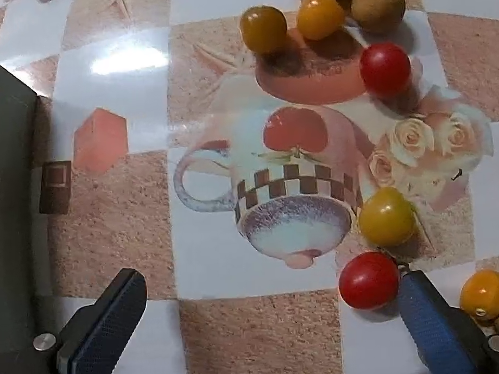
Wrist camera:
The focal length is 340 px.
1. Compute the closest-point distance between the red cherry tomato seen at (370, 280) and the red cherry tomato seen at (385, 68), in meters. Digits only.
0.062
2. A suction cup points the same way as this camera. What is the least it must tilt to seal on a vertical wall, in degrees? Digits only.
81
